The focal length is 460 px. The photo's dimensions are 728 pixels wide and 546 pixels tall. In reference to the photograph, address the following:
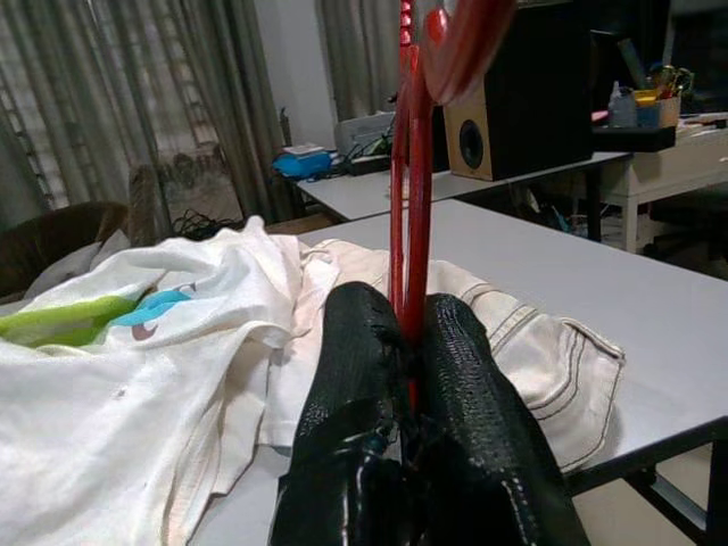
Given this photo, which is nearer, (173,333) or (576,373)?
(576,373)

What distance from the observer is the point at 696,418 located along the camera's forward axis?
0.914ft

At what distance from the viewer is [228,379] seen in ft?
1.084

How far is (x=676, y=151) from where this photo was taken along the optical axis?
42.39 inches

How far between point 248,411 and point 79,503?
0.353ft

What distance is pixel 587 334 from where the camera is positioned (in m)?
0.299

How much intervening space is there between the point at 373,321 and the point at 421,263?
0.49 inches

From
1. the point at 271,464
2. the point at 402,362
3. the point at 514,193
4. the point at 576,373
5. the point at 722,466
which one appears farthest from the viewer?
the point at 514,193

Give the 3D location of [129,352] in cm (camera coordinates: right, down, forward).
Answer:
(-16.2, 5.8, 32.8)

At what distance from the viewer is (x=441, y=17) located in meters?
0.063

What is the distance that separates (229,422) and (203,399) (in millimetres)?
24

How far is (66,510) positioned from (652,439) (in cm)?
34.6

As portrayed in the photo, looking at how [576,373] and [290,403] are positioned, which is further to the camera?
[290,403]

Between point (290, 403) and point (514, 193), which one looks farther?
point (514, 193)

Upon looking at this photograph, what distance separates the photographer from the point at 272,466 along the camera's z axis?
11.85 inches

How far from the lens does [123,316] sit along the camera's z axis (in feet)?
1.299

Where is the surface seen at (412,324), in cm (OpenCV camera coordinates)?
(0.9, 1.0, 8.2)

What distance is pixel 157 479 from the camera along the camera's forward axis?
0.956 feet

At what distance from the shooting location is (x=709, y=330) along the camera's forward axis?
1.182 ft

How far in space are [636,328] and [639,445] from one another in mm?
143

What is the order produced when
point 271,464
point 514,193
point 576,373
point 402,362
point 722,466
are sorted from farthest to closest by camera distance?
point 514,193
point 722,466
point 271,464
point 576,373
point 402,362

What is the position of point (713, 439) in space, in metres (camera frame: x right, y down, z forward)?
(0.217, 0.103, 0.282)

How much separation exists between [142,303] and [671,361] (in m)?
0.430
